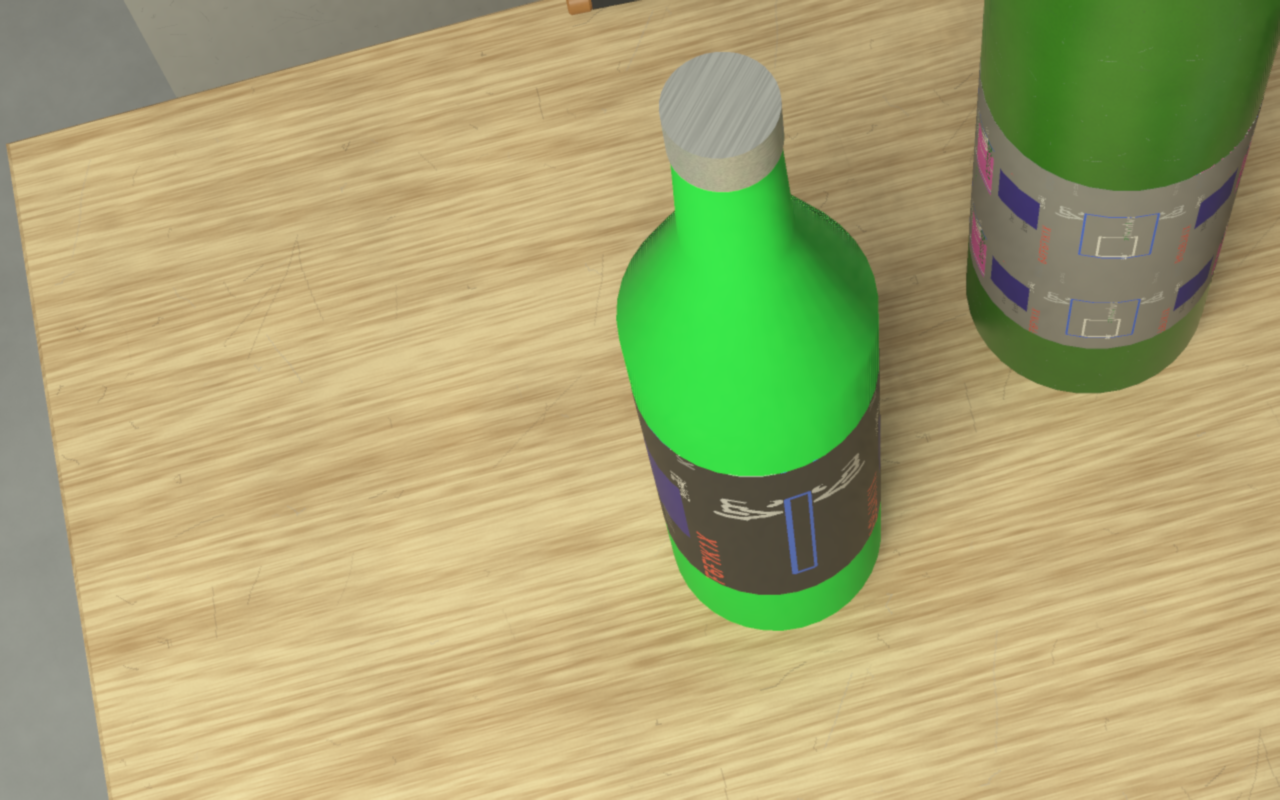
The z-distance from the camera to the point at (618,478) is 86 centimeters.
The z-distance from the camera to the bottle located at (754,363) is 64 centimeters.
The z-distance from the camera to the point at (1135,254) is 75 centimeters.
